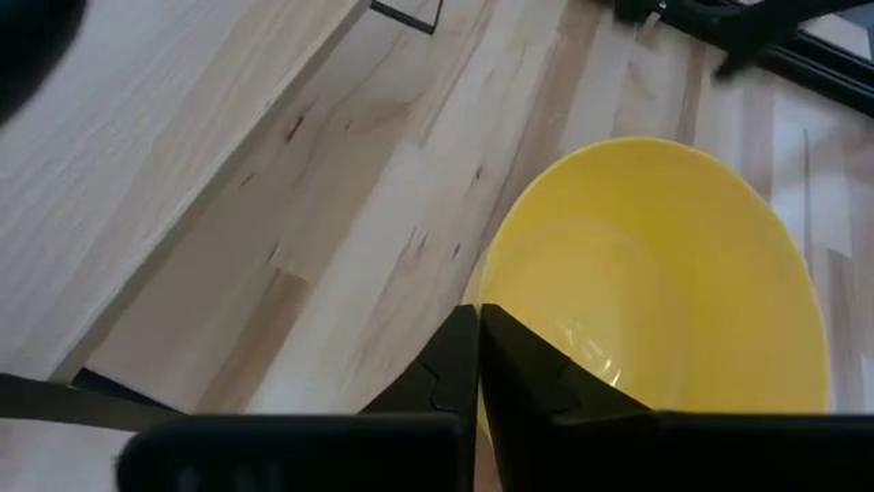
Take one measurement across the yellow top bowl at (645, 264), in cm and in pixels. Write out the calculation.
Physical span ~ 10.6 cm
Opposite edges: (529, 188), (828, 375)
Span in the image = sqrt((828 - 529)**2 + (375 - 188)**2) = 353 px
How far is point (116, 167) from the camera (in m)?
0.16
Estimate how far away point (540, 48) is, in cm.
46.4
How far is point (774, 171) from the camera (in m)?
0.46
